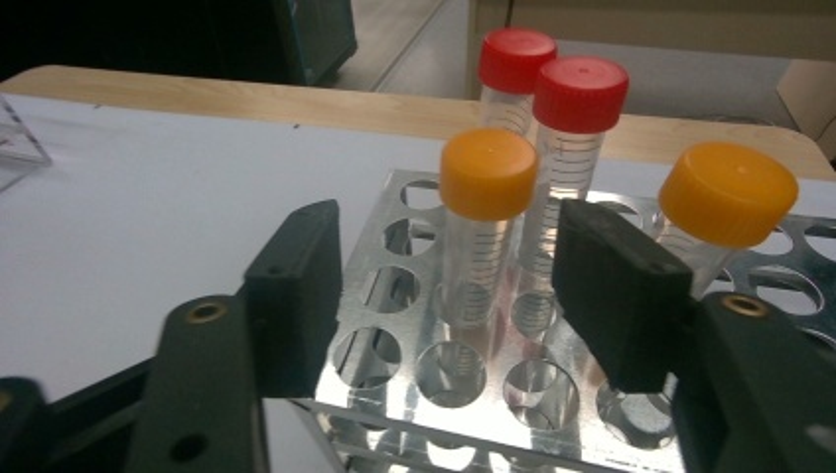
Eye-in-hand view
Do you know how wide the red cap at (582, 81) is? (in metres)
0.02 m.
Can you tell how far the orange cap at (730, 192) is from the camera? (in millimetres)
78 mm.
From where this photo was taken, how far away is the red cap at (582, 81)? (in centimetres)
10 cm.
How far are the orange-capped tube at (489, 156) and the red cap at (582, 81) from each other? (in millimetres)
30 mm.
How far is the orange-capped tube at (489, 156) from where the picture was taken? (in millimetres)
90 mm.
